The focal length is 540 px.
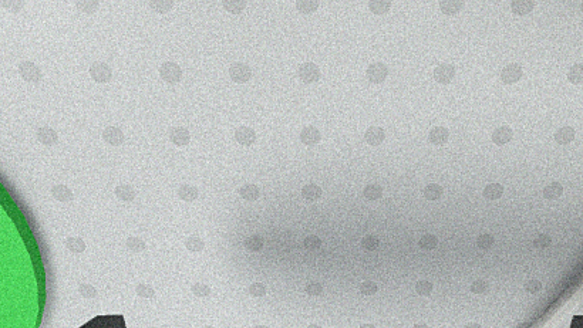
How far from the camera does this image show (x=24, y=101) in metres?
0.12

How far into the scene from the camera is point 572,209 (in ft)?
0.39

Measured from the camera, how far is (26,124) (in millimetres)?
118

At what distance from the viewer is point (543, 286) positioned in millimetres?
129

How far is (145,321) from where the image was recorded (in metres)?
0.14

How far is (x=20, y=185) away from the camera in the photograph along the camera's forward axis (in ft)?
0.41

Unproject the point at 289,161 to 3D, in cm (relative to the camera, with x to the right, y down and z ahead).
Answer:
(0.0, -0.1, 11.8)

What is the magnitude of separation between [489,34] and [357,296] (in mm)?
70

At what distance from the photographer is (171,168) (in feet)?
0.40

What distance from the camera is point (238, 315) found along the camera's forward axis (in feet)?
0.45

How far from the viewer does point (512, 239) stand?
123 millimetres

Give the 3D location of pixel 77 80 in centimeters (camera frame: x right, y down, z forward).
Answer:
(-4.2, -1.7, 11.3)

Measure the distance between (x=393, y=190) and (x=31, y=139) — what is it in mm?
78

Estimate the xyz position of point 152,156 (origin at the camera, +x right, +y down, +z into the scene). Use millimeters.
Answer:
(-30, -1, 119)
